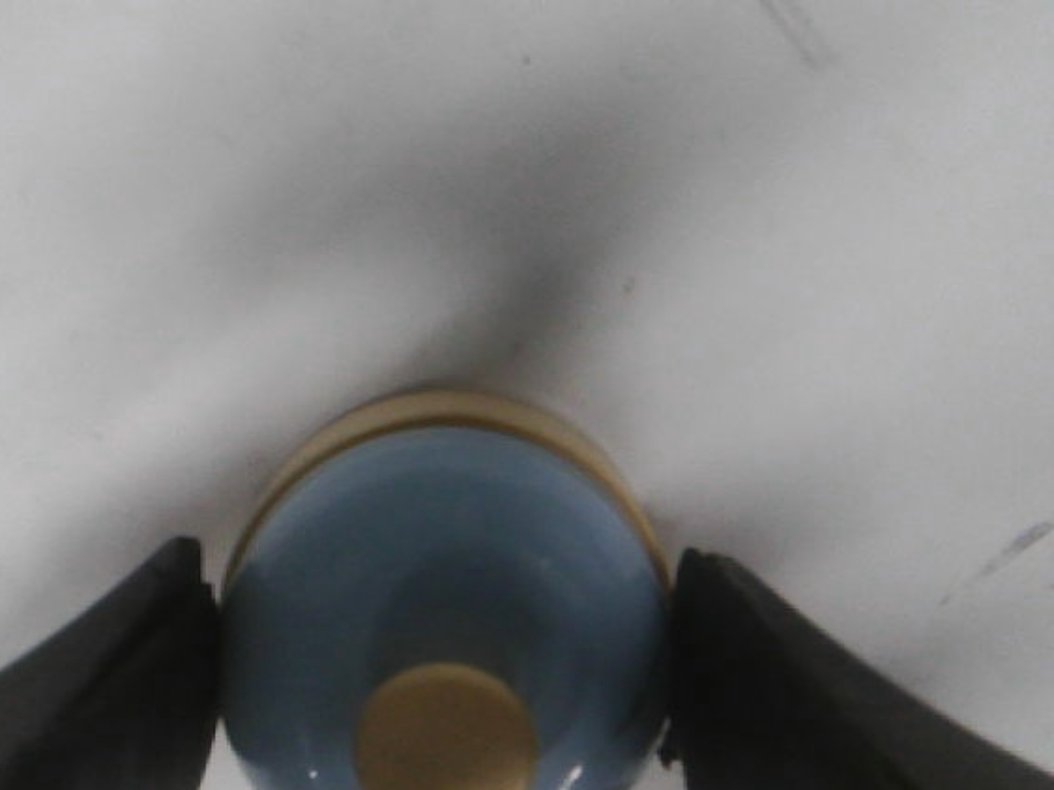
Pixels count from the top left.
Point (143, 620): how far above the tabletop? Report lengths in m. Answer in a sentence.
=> Point (143, 620) is 0.042 m above the tabletop.
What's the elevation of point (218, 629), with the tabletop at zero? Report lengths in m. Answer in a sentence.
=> Point (218, 629) is 0.026 m above the tabletop.
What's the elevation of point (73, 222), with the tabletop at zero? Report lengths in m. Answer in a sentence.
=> Measured up from the tabletop, point (73, 222) is at 0.000 m.
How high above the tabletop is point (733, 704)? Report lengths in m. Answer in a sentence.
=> Relative to the tabletop, the height of point (733, 704) is 0.040 m.
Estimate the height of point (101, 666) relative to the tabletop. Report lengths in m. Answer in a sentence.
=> Measured up from the tabletop, point (101, 666) is at 0.051 m.
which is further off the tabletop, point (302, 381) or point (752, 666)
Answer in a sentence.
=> The one that's higher is point (752, 666).
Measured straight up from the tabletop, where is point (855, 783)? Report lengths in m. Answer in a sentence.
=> Point (855, 783) is 0.063 m above the tabletop.
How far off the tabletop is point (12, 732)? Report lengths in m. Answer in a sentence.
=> Point (12, 732) is 0.063 m above the tabletop.
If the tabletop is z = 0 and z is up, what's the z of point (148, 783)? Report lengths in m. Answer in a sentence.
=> Relative to the tabletop, the height of point (148, 783) is 0.045 m.
